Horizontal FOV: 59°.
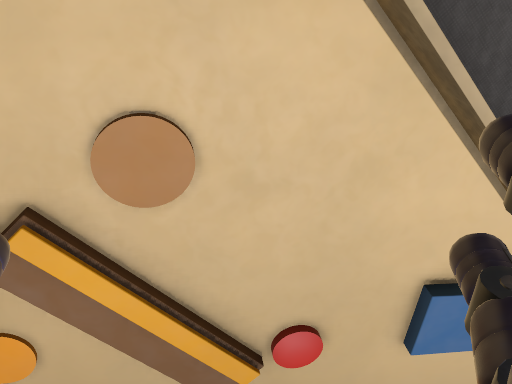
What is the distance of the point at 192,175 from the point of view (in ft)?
1.520

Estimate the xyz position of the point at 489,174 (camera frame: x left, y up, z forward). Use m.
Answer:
(-0.644, 0.048, 1.258)

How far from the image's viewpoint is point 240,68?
1.398 ft

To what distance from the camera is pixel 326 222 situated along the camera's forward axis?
20.95 inches

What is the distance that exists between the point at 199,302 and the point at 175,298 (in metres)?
0.030

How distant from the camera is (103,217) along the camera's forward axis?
0.478 metres

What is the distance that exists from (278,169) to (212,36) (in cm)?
15.3

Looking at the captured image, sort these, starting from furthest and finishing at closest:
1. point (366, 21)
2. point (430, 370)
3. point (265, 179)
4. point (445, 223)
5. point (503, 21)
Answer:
point (503, 21) > point (430, 370) > point (445, 223) > point (265, 179) > point (366, 21)

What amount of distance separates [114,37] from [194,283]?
0.947 feet

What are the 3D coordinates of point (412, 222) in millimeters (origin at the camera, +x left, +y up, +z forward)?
(-190, -37, 555)

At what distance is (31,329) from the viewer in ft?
1.755

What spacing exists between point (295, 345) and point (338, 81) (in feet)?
1.139

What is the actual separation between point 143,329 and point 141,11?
353mm

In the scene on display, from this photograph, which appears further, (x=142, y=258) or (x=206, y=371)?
(x=206, y=371)

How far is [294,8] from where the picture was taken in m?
0.408

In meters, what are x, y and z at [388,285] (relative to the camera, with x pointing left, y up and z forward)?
(-0.175, -0.123, 0.601)

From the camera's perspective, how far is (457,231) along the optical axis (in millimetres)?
575

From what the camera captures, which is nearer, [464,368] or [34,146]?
[34,146]

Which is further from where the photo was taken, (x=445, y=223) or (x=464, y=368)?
(x=464, y=368)

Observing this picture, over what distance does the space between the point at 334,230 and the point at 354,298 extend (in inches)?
4.70

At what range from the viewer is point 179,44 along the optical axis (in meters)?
0.406

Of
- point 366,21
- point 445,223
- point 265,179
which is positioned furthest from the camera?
point 445,223

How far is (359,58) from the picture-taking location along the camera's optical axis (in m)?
0.441
